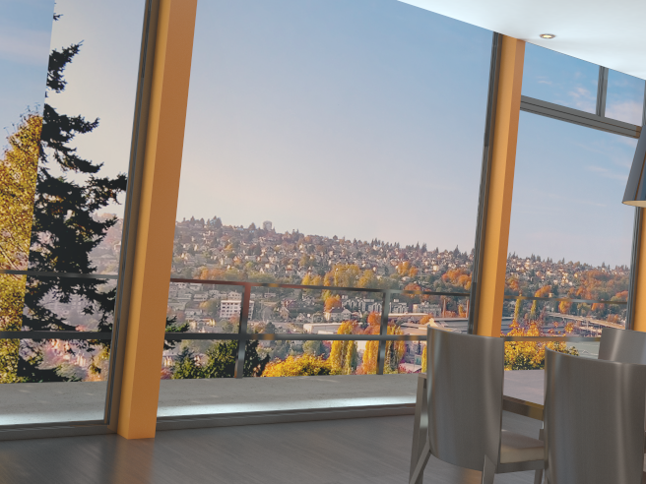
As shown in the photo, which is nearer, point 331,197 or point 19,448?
point 19,448

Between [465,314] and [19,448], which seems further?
[465,314]

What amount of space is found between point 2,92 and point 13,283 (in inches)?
43.2

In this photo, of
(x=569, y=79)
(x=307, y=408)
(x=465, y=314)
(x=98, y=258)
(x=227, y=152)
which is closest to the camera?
(x=98, y=258)

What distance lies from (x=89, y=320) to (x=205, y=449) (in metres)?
1.06

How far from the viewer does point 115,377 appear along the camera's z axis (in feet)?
18.1

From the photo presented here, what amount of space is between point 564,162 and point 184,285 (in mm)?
3926

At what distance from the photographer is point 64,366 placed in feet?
17.6

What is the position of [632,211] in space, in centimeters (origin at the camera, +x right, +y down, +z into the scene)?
(309, -30, 856)

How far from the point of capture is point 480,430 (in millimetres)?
3726

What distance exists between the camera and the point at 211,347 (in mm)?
5927

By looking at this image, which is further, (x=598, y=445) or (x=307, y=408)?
(x=307, y=408)

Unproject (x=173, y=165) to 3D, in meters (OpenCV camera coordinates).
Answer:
(-0.93, -0.48, 5.48)

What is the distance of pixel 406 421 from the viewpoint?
21.8 feet

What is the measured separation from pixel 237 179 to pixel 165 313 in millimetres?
1062

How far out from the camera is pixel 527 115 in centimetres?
760

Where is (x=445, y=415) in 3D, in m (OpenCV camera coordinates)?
(0.54, 0.76, 3.83)

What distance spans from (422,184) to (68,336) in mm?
2994

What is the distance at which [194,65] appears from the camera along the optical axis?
5.74m

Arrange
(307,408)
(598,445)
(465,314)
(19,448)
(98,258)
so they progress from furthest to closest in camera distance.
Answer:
(465,314) > (307,408) > (98,258) > (19,448) > (598,445)

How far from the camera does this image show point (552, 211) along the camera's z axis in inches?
310

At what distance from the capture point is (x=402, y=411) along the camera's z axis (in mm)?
6895

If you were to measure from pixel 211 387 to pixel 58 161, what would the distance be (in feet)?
5.90
